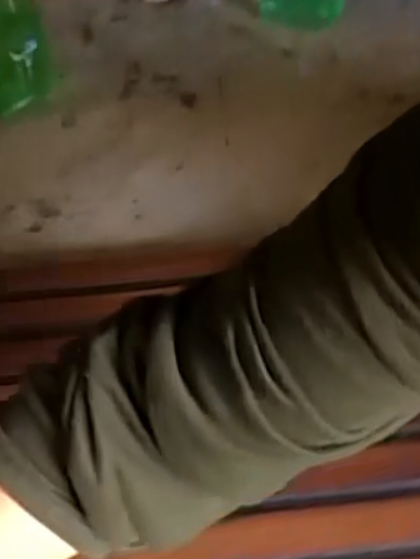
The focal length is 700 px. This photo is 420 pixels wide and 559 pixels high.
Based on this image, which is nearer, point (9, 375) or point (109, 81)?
point (9, 375)

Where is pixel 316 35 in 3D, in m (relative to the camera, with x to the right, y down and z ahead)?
(0.114, -0.258, 0.725)

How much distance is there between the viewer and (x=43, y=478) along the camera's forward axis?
28.0cm

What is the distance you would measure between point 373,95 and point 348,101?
3.2 centimetres

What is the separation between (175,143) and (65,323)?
0.657ft

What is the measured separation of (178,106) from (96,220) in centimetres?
14.6

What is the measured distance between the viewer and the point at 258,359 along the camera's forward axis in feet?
0.801

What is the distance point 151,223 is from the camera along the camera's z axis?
560 millimetres

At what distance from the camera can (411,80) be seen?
67.7 cm

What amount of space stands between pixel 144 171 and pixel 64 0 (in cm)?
31.6

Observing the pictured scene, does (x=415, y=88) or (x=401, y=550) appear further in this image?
(x=415, y=88)

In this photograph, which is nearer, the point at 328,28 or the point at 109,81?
the point at 109,81

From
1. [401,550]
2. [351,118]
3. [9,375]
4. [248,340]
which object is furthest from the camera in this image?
[351,118]

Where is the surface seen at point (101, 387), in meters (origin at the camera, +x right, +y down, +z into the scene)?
(-0.040, 0.039, 0.263)

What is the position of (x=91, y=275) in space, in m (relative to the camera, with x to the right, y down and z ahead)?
(-0.084, -0.003, 0.498)

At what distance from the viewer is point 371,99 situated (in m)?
0.655

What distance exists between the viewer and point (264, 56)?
70.9 cm

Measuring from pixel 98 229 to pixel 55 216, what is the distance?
0.037m

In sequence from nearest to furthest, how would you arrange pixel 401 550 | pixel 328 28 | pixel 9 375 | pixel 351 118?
pixel 401 550, pixel 9 375, pixel 351 118, pixel 328 28

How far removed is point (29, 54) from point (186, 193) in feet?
0.609

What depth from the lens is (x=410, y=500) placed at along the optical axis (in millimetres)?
404

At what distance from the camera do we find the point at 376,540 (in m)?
0.393

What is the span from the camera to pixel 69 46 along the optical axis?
65.7 cm
